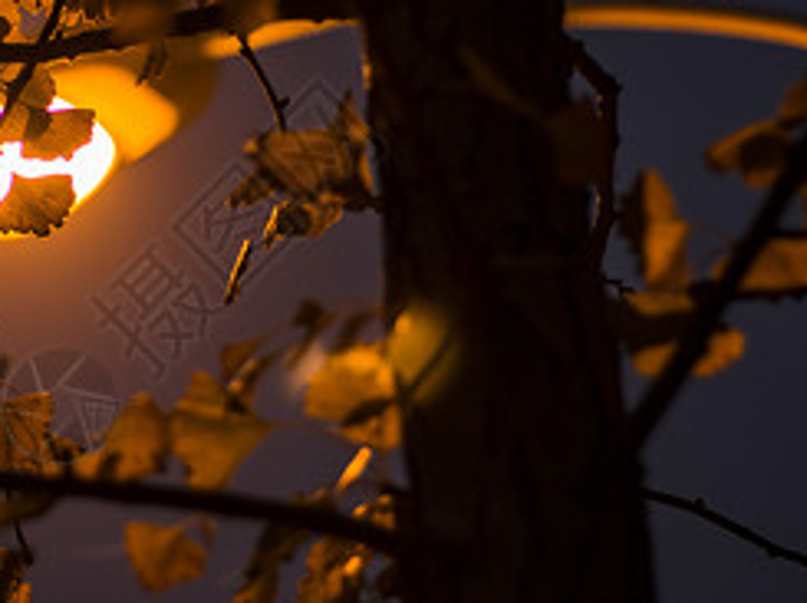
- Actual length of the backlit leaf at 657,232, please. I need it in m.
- 0.065 metres, roughly.
